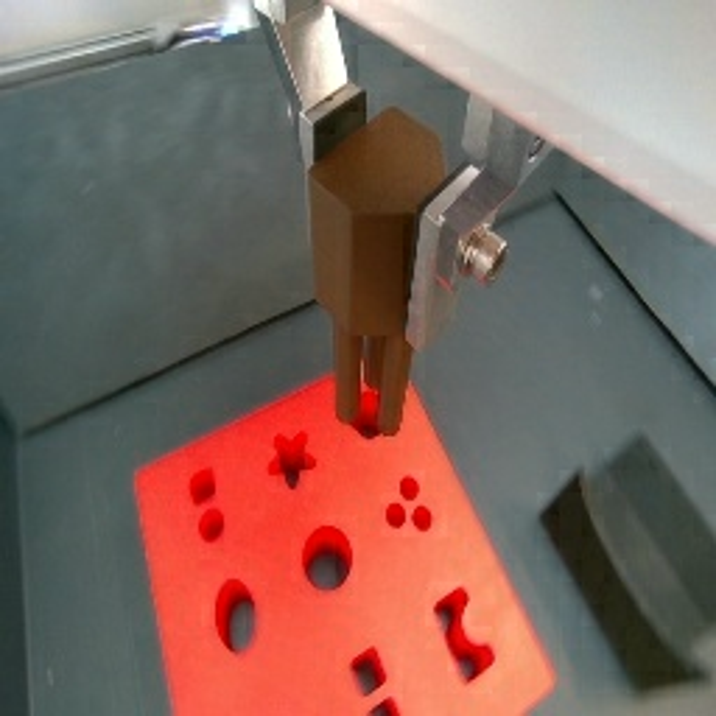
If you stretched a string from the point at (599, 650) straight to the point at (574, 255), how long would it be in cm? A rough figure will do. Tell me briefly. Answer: Going straight from the point at (599, 650) to the point at (574, 255) covers 33 cm.
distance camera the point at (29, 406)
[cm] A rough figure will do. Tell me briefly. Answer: The point at (29, 406) is at a depth of 39 cm.
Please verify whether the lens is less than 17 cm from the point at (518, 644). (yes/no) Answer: no
